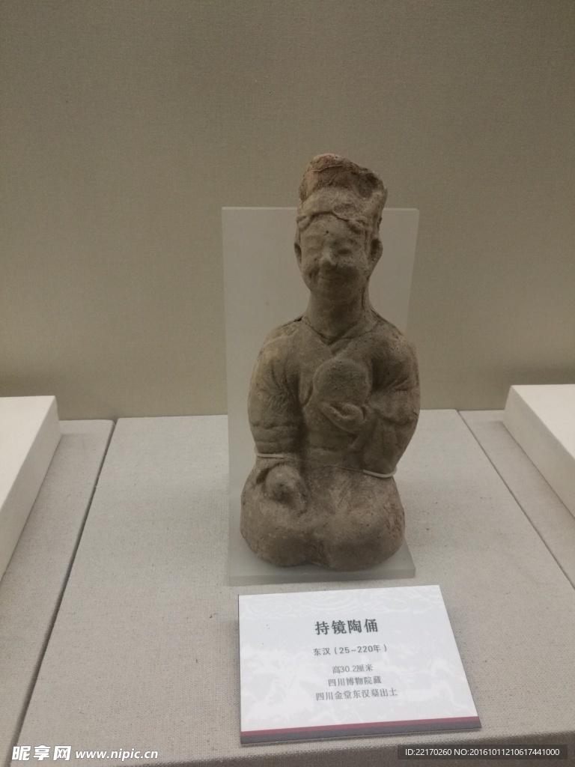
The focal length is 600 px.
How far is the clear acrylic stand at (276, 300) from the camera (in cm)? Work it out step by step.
Opposite edges: (291, 207), (291, 583)
Real span ~ 29.2 cm
Span in pixels = 583 - 207 = 376 px
Depth = focal length * real span / span in pixels = 600 * 29.2 / 376 = 46.6 cm
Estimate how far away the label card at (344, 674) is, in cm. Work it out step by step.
Opposite edges: (239, 673), (461, 659)
Real span ~ 15.1 cm
Span in pixels = sqrt((461 - 239)**2 + (673 - 659)**2) = 222 px
Depth = focal length * real span / span in pixels = 600 * 15.1 / 222 = 40.8 cm
